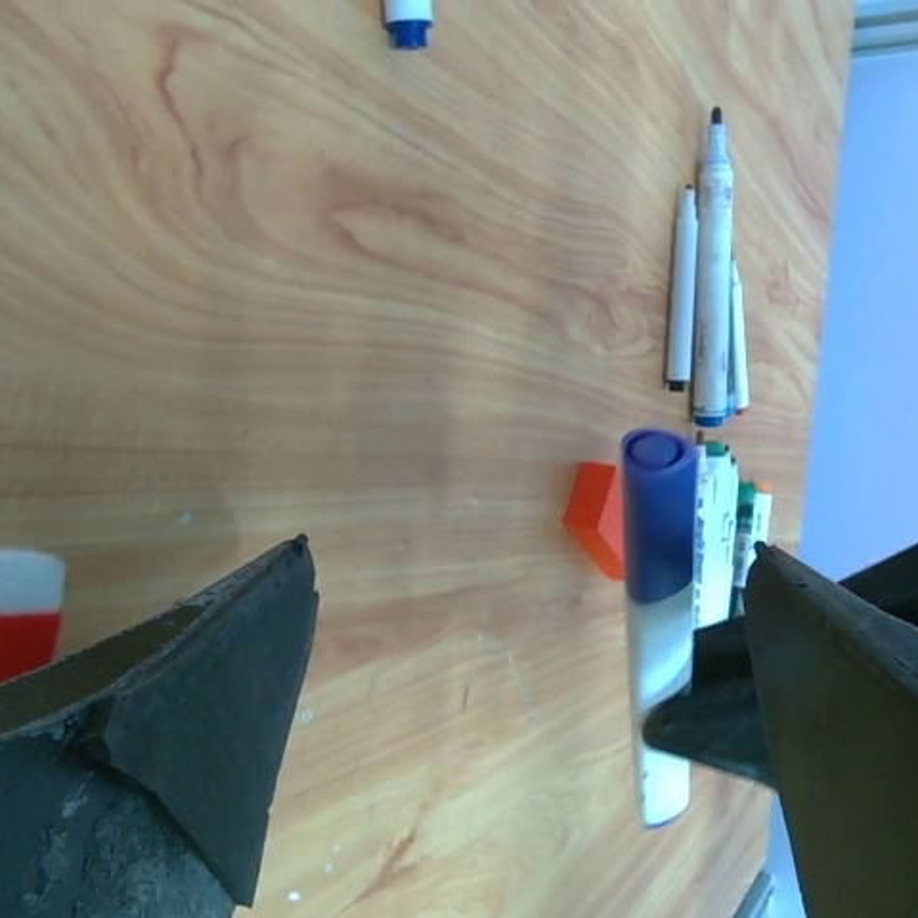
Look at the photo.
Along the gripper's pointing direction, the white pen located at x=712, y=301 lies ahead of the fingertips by 20.7 cm.
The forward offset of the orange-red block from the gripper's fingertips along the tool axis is 8.0 cm.
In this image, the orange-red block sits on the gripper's right.
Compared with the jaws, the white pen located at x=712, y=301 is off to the right.
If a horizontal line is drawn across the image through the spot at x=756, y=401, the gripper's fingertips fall below it.
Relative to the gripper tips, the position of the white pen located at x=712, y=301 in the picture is higher.
